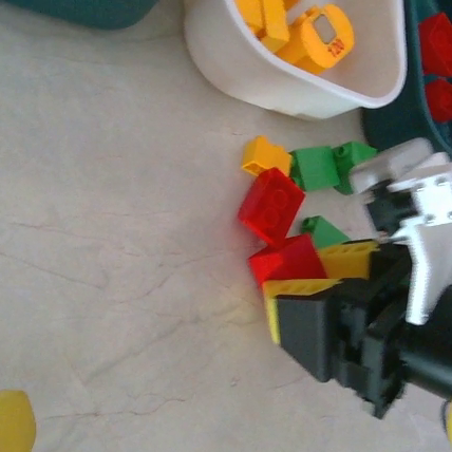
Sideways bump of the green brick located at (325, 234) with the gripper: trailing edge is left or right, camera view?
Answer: Left
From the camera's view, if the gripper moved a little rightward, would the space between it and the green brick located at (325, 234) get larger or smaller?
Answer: Smaller
